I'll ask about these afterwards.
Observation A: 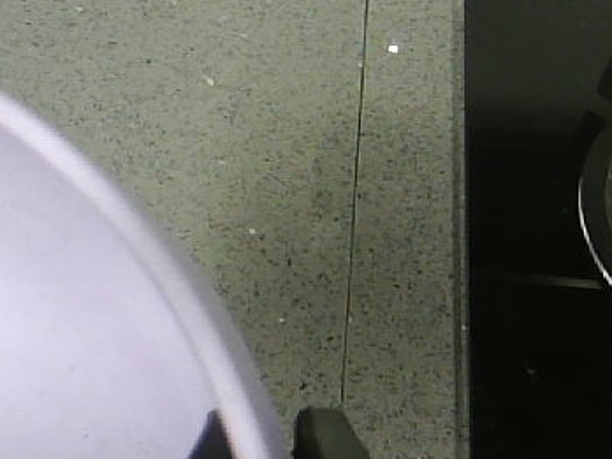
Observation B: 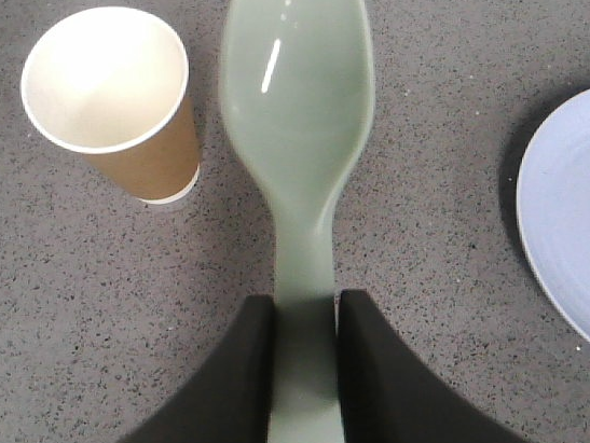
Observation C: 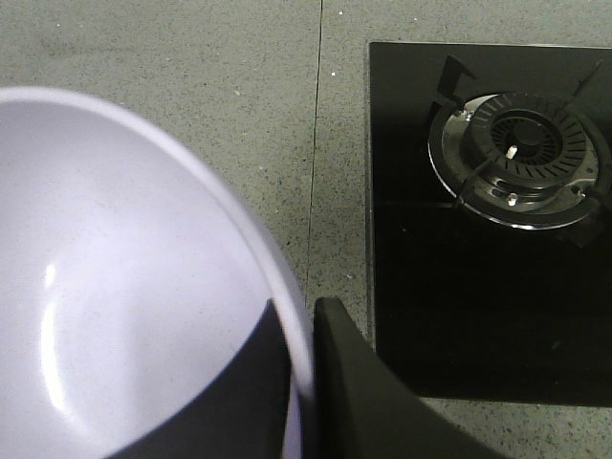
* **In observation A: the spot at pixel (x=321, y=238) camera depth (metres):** 0.467
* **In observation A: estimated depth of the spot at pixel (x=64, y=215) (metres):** 0.139
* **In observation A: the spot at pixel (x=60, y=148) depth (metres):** 0.108
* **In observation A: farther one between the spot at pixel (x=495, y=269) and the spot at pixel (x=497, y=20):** spot at pixel (x=497, y=20)
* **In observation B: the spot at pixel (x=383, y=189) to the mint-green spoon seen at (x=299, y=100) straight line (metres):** 0.261
